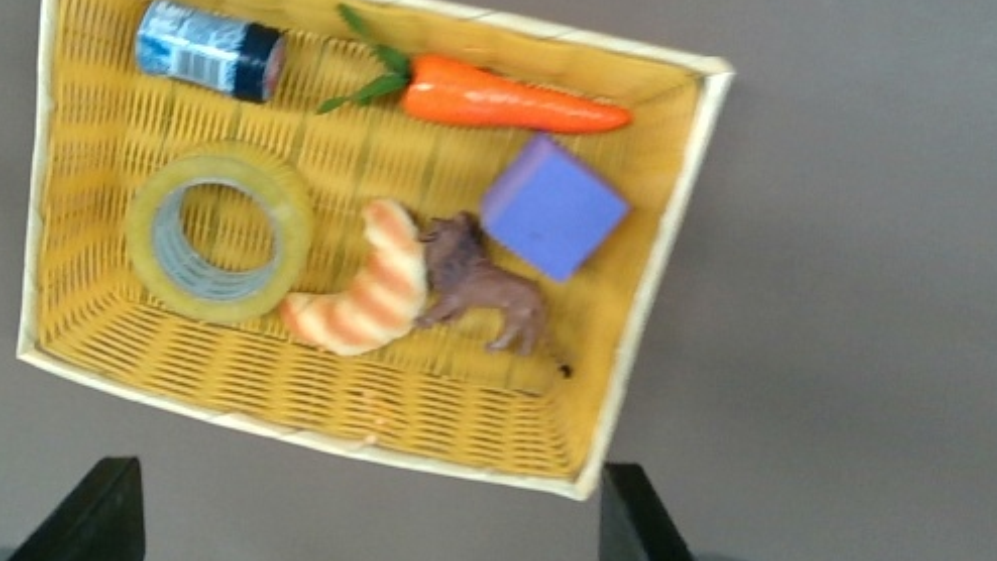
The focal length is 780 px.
Which one is physically more compact, the yellow basket @ 436,404 or the tape?
The tape.
Horizontal direction for moving the tape to the carrot? (left/right)
Right.
To place the tape at the yellow basket @ 436,404, which direction across the image would it travel, left or right?
Right.
Looking from the carrot in the image, is the tape up or down?
Down.
The yellow basket @ 436,404 doesn't move. Which direction in the frame, up or down, does the carrot have to travel to reach it?
Down.
what's the camera-frame offset from the tape @ 208,293 to the croissant @ 356,319 (left/right, up/down, forward/back)? No need to be exact.
Right: 4 inches / down: 1 inch / forward: 0 inches.
